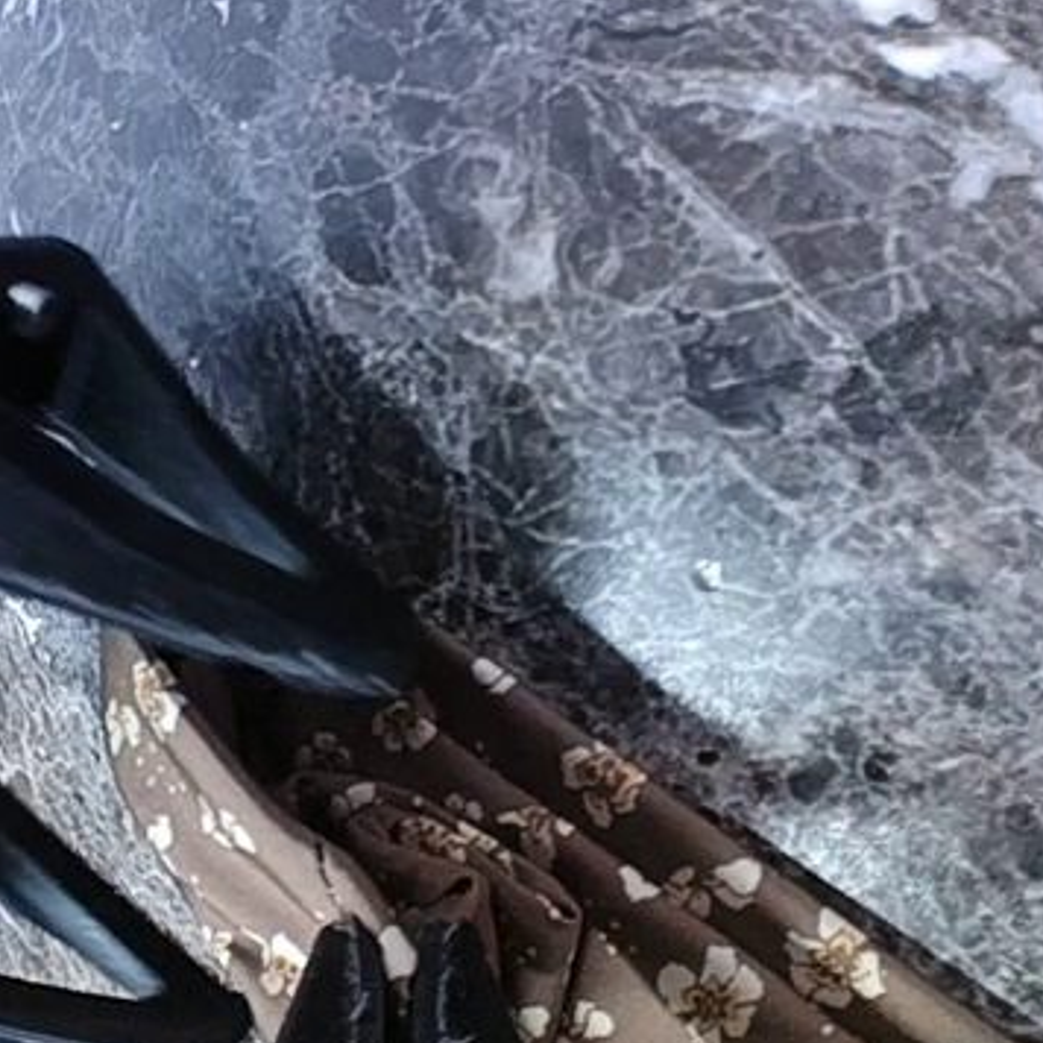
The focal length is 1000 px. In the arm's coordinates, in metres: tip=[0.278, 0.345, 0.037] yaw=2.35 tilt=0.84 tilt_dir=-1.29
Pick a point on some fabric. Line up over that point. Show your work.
Fabric: at (722, 1018)
Going straight down, the gripper lands at: (550, 876)
Gap right in the picture: about 0.028 m
Gap up in the picture: about -0.004 m
Picture right, in the arm's axes = (cos(yaw), sin(yaw)) = (cos(2.35), sin(2.35)) = (-0.703, 0.711)
Picture up, in the arm's axes = (-sin(yaw), cos(yaw)) = (-0.711, -0.703)
Move = gap right * picture right + gap up * picture up = 0.028 * (-0.703, 0.711) + (-0.004) * (-0.711, -0.703) = (-0.017, 0.023) m
Goal = tip + move = (0.278, 0.345) + (-0.017, 0.023) = (0.261, 0.368) m
Distance to move = sqrt((-0.017)^2 + 0.023^2) = 0.029 m
Already lined up (within 0.02 m)? 0.029 >= 0.02, so no
